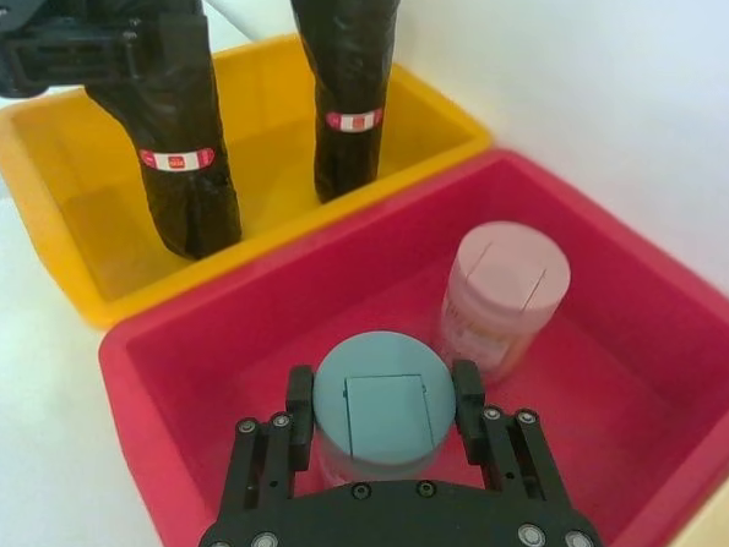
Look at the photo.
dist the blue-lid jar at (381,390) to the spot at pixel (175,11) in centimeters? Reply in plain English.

The distance of the blue-lid jar at (381,390) from the spot at pixel (175,11) is about 16.5 cm.

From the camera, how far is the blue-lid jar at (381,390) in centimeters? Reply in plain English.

The camera sees the blue-lid jar at (381,390) at a depth of 15.5 cm.

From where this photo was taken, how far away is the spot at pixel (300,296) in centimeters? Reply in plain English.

Along the camera's viewing axis, the spot at pixel (300,296) is 24.0 cm out.

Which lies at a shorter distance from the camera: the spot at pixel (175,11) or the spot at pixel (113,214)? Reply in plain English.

Of the spot at pixel (175,11) and the spot at pixel (113,214), the shallower in depth is the spot at pixel (175,11).

